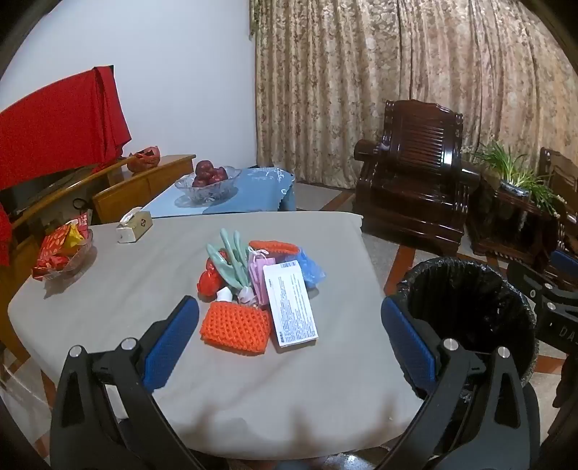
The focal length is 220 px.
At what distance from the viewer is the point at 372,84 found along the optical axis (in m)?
1.606

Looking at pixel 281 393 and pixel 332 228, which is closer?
pixel 281 393

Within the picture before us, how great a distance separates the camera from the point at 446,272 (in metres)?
0.391

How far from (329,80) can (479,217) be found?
1.878m

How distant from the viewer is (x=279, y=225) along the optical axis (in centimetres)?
61.7

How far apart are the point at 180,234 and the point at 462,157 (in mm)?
2057

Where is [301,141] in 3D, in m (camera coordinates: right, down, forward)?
(0.111, -1.062, 2.306)

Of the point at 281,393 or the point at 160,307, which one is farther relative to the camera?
the point at 160,307

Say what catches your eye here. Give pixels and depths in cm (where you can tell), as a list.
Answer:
- potted plant [513,174]
- red wrapper [209,280]: 37.1 cm
- green glove [226,273]: 37.5 cm
- orange foam net [234,325]
- grey cloth [108,307]: 34.6 cm
- tissue box [133,226]: 56.3 cm

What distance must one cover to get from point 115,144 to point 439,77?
8.274 ft

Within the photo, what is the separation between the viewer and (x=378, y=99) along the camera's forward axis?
65.02 inches

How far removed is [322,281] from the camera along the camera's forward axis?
1.383ft

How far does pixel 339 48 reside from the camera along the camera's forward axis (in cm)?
159.0

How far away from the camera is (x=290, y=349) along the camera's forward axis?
11.75 inches

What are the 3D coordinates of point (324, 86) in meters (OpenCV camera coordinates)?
(0.340, -1.544, 1.890)

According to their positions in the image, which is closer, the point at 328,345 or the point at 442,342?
the point at 442,342

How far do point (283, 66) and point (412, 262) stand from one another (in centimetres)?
234.4

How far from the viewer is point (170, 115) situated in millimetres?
1522
